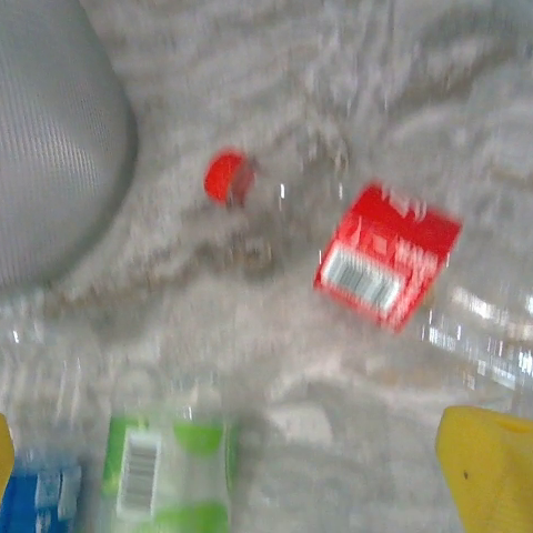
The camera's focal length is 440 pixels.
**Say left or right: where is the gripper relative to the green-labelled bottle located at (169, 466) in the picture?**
Right

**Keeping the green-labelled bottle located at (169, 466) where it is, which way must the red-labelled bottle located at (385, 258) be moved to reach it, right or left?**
Left

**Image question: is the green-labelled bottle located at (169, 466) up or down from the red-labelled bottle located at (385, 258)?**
Down

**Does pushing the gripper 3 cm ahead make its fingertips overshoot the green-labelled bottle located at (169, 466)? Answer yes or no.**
No

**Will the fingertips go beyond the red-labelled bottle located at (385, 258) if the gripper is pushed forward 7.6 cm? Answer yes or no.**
No

